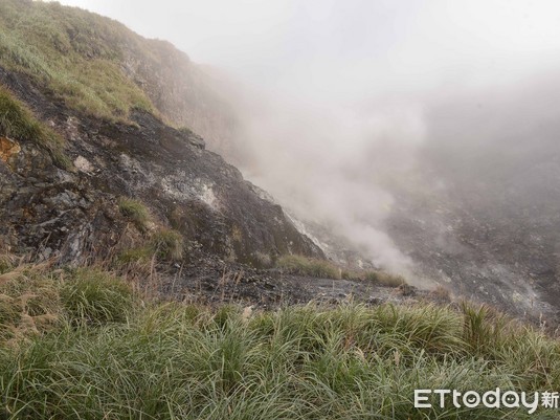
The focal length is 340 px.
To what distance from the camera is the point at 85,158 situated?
29.7 ft

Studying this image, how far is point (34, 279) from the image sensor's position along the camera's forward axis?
3776 millimetres

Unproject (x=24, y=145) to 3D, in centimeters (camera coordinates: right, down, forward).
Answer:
(-463, -118, 635)

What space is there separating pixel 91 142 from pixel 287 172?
20.7m

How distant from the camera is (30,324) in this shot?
2552 millimetres

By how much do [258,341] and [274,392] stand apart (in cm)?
84

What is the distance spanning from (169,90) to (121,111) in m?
10.1

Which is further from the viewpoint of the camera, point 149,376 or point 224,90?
point 224,90

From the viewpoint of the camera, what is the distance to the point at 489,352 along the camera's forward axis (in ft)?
10.1

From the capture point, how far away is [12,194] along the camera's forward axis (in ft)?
18.6

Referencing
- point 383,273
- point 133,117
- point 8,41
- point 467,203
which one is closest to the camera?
point 8,41

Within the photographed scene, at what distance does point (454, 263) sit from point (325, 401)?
21.5m

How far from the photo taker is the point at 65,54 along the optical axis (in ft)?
46.3

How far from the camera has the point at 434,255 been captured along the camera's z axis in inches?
858

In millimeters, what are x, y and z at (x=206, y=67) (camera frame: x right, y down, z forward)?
(-7678, -14996, 36180)

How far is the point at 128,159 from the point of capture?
419 inches

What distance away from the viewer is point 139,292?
3.84m

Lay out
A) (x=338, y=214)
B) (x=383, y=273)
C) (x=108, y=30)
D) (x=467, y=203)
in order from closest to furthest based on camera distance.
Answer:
(x=383, y=273) < (x=108, y=30) < (x=338, y=214) < (x=467, y=203)

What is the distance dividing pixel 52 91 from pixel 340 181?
2506cm

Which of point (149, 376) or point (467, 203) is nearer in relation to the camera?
point (149, 376)

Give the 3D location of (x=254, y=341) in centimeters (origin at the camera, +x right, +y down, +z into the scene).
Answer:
(-21, 111, 289)

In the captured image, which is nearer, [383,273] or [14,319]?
[14,319]

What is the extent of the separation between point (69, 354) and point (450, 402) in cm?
236
